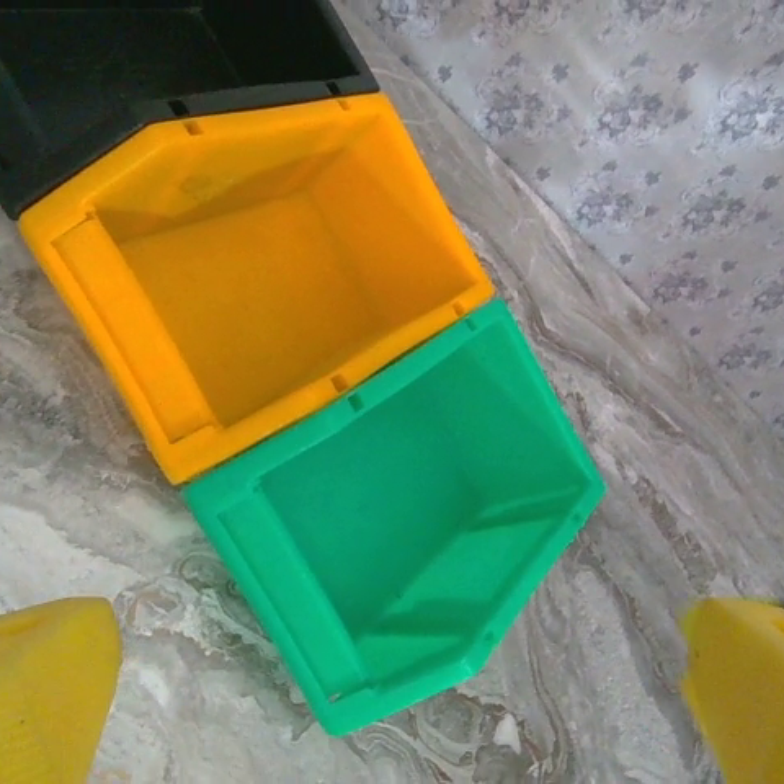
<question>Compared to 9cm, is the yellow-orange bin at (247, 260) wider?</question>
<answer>yes</answer>
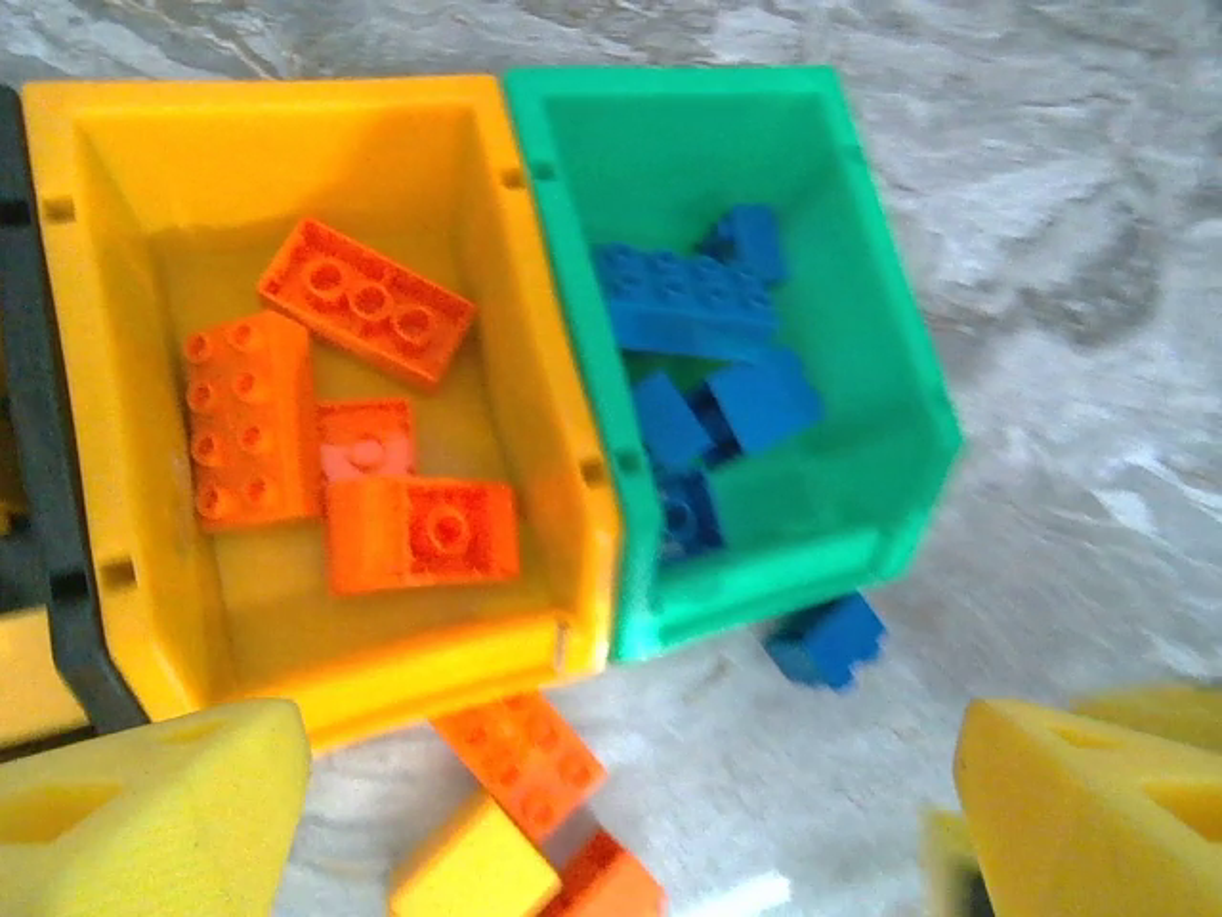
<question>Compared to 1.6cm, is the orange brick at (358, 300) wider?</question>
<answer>yes</answer>
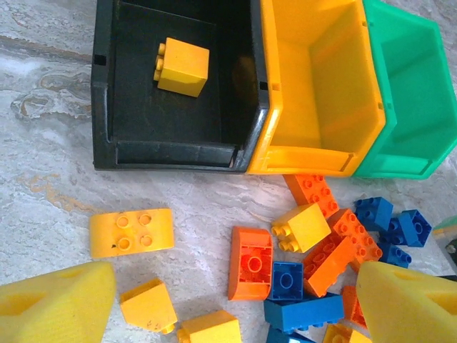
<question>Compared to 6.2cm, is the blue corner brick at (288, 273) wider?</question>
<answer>no</answer>
